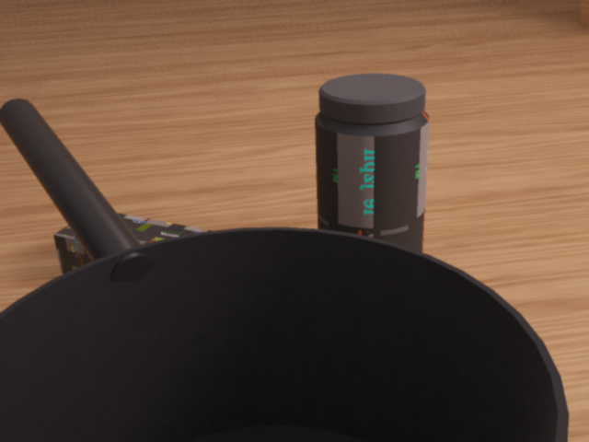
From the viewpoint of this photo, the surface at [138, 235] is 486 mm away.
In this image, the depth of the jar located at [373, 157] is roughly 416 mm.
The real-world distance between the jar located at [373, 157] and the surface at [142, 246] is approximately 163 mm.
In this image, the depth of the surface at [369, 168] is roughly 419 mm.
The z-distance from the camera to the surface at [376, 230] is 437 mm.
Seen from the camera, the surface at [470, 261] lies at a depth of 516 mm.
